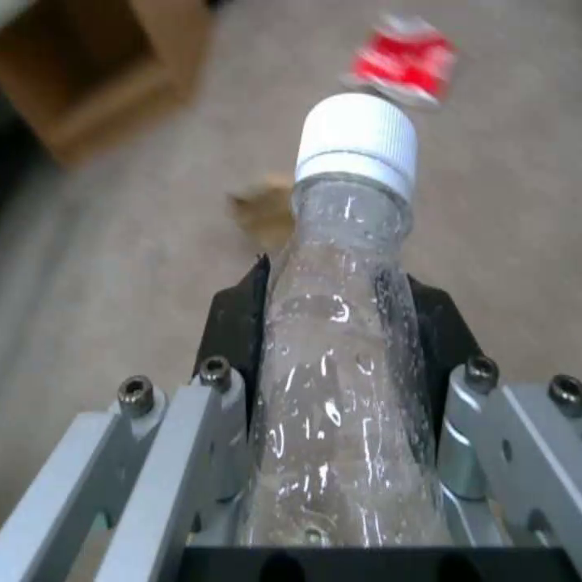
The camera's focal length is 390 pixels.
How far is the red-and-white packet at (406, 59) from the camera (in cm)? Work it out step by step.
True span ≈ 14.3 cm
Edges: (365, 45), (451, 74)
Span in pixels = sqrt((451 - 365)^2 + (74 - 45)^2) = 91 px
Distance from the camera = focal length * true span / span in pixels = 390 * 14.3 / 91 = 61.3 cm
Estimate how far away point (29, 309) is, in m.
0.761
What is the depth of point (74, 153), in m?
1.023
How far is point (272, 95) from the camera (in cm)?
75.3
